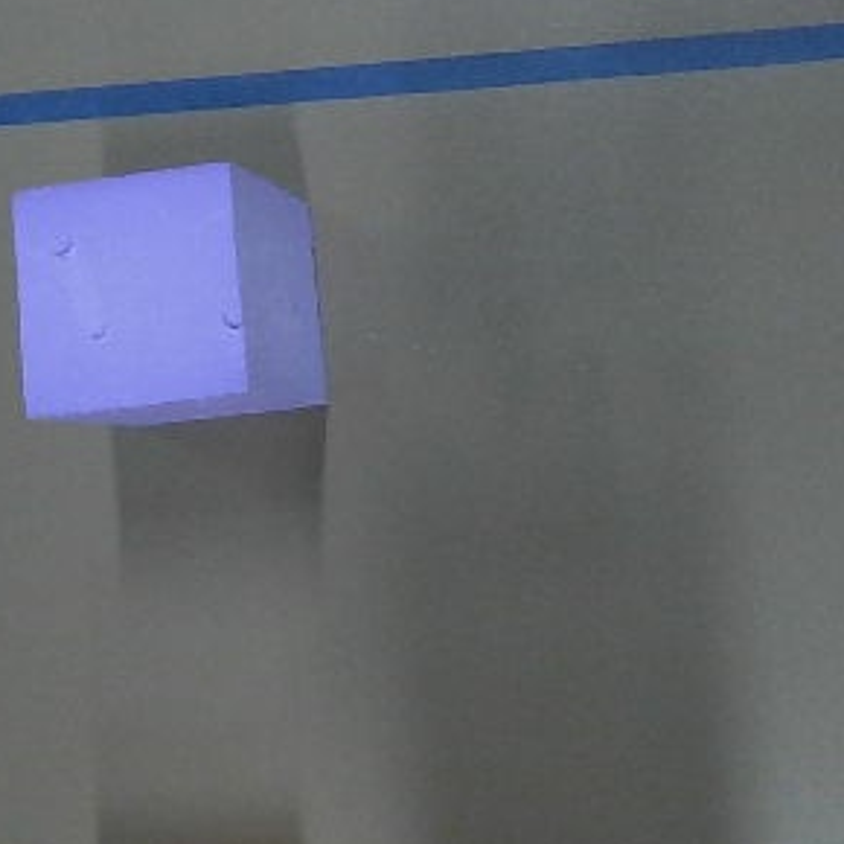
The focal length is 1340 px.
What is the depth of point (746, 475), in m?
0.373
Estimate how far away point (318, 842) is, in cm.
38.8
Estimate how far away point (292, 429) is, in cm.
39.7
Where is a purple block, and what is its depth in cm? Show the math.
Pixel: (167, 307)
Edges: (22, 308), (311, 281)
Span in pixels = sqrt((311 - 22)**2 + (308 - 281)**2) = 290 px
Real span ~ 7.9 cm
Depth = focal length * real span / span in pixels = 1340 * 7.9 / 290 = 36.5 cm
